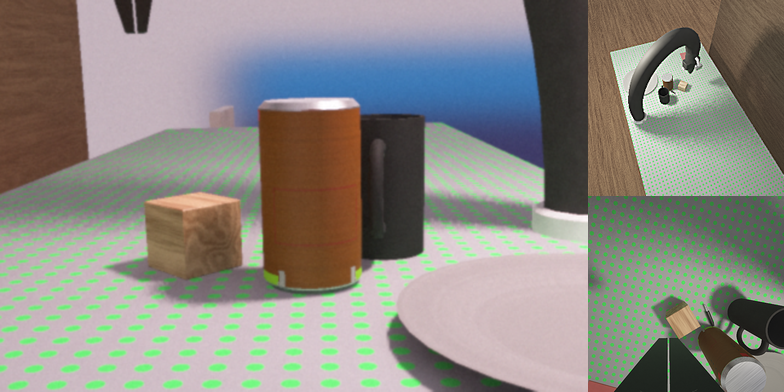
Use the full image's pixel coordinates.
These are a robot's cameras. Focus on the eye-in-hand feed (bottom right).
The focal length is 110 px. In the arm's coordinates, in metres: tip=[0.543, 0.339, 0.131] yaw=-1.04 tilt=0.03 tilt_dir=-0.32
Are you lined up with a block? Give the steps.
Block: at (682, 320)
Where the gripper would land: (666, 306)
Gap right in the picture ≈ 0.029 m
Gap up in the picture ≈ -0.015 m
Picture right, in the arm's axes = (cos(yaw), sin(yaw)) = (cos(-1.04), sin(-1.04)) = (0.506, -0.862)
Picture up, in the arm's axes = (-sin(yaw), cos(yaw)) = (0.862, 0.506)
Move = gap right × picture right + gap up × picture up = 0.029 × (0.506, -0.862) + (-0.015) × (0.862, 0.506) = (0.002, -0.033) m
New position = tip + move = (0.543, 0.339) + (0.002, -0.033) = (0.545, 0.306) m
Distance to move = √(0.002² + (-0.033)²) = 0.033 m
Lined up (within 0.02 m)? 0.033 ≥ 0.02, so no
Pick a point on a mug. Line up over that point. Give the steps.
Mug: at (759, 321)
Where the gripper would land: (666, 306)
Gap right in the picture ≈ 0.147 m
Gap up in the picture ≈ -0.006 m
Picture right, in the arm's axes = (cos(yaw), sin(yaw)) = (cos(-1.04), sin(-1.04)) = (0.506, -0.862)
Picture up, in the arm's axes = (-sin(yaw), cos(yaw)) = (0.862, 0.506)
Move = gap right × picture right + gap up × picture up = 0.147 × (0.506, -0.862) + (-0.006) × (0.862, 0.506) = (0.069, -0.130) m
New position = tip + move = (0.543, 0.339) + (0.069, -0.130) = (0.612, 0.209) m
Distance to move = √(0.069² + (-0.130)²) = 0.147 m
Lined up before the move (within 0.02 m)? 0.147 ≥ 0.02, so no
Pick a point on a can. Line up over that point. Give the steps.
Can: at (731, 362)
Where the gripper would land: (666, 306)
Gap right in the picture ≈ 0.088 m
Gap up in the picture ≈ -0.054 m
Picture right, in the arm's axes = (cos(yaw), sin(yaw)) = (cos(-1.04), sin(-1.04)) = (0.506, -0.862)
Picture up, in the arm's axes = (-sin(yaw), cos(yaw)) = (0.862, 0.506)
Move = gap right × picture right + gap up × picture up = 0.088 × (0.506, -0.862) + (-0.054) × (0.862, 0.506) = (-0.002, -0.103) m
New position = tip + move = (0.543, 0.339) + (-0.002, -0.103) = (0.541, 0.236) m
Distance to move = √((-0.002)² + (-0.103)²) = 0.103 m
Lined up before the move (within 0.02 m)? 0.103 ≥ 0.02, so no
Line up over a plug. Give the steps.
Plug: at (709, 316)
Where the gripper would land: (666, 306)
Gap right in the picture ≈ 0.099 m
Gap up in the picture ≈ -0.021 m
Picture right, in the arm's axes = (cos(yaw), sin(yaw)) = (cos(-1.04), sin(-1.04)) = (0.506, -0.862)
Picture up, in the arm's axes = (-sin(yaw), cos(yaw)) = (0.862, 0.506)
Move = gap right × picture right + gap up × picture up = 0.099 × (0.506, -0.862) + (-0.021) × (0.862, 0.506) = (0.032, -0.096) m
New position = tip + move = (0.543, 0.339) + (0.032, -0.096) = (0.575, 0.243) m
Distance to move = √(0.032² + (-0.096)²) = 0.101 m
Lined up before the move (within 0.02 m)? 0.101 ≥ 0.02, so no
